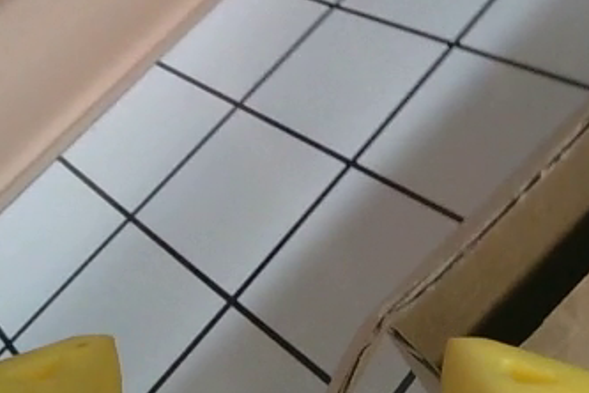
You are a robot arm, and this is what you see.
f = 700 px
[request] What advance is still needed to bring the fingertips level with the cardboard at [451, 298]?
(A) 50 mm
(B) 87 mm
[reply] A
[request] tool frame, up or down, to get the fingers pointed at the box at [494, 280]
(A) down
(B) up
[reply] A
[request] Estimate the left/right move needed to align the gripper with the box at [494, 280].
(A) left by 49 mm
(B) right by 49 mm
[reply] B
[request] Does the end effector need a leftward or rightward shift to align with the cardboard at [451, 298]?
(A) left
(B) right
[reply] B
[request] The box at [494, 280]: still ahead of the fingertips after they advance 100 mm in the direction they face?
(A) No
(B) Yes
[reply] A
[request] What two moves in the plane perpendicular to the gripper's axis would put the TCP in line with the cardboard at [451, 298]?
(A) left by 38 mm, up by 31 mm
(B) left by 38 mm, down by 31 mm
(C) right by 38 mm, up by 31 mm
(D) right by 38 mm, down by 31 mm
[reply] D
